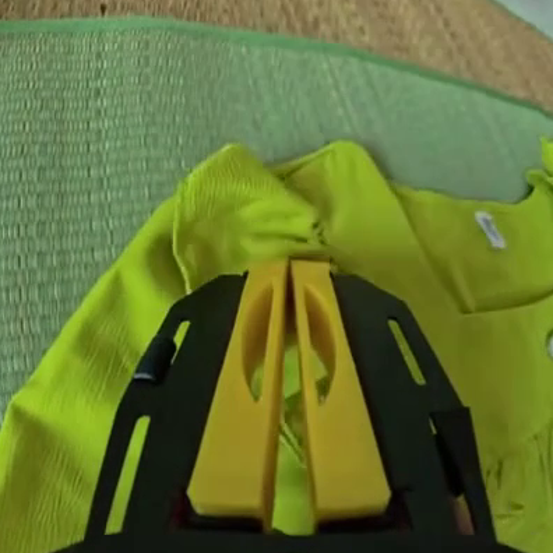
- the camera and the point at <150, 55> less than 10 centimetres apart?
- No.
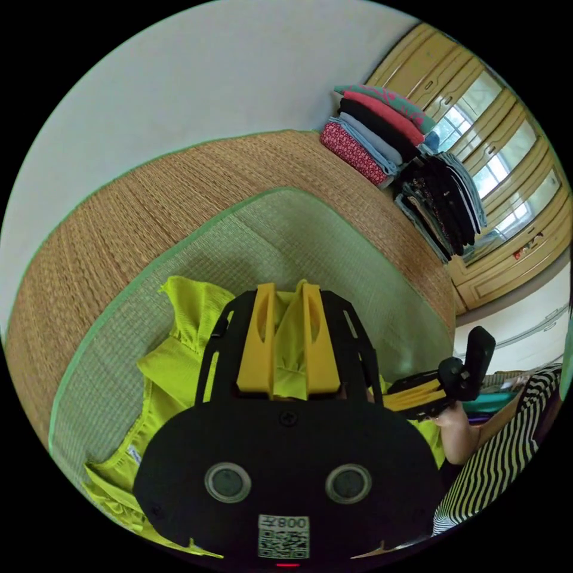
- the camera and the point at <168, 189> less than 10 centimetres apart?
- No.
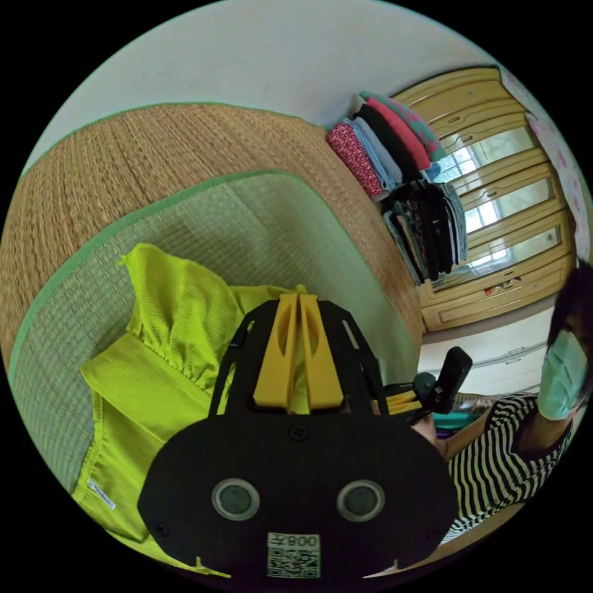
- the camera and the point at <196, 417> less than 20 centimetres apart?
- Yes.
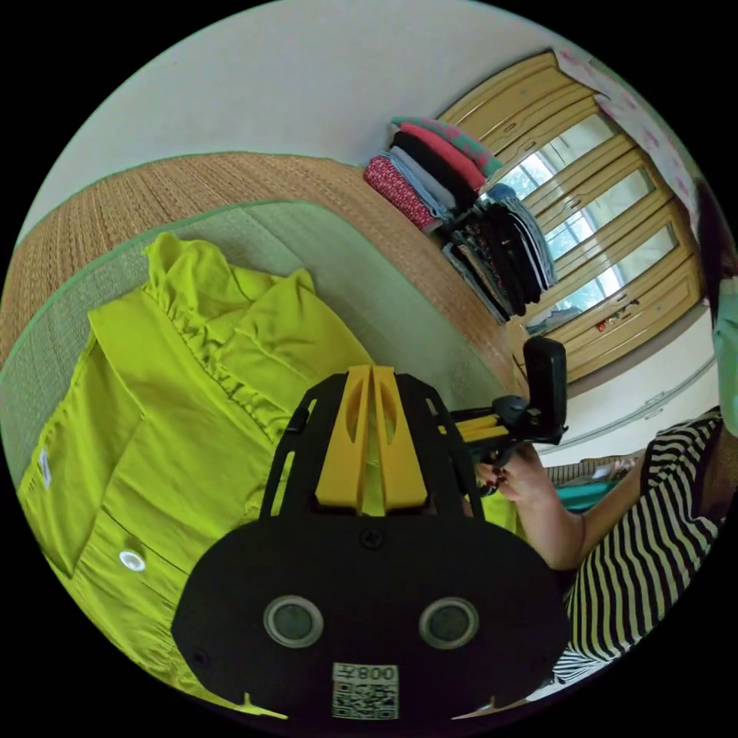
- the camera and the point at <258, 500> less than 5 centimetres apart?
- No.
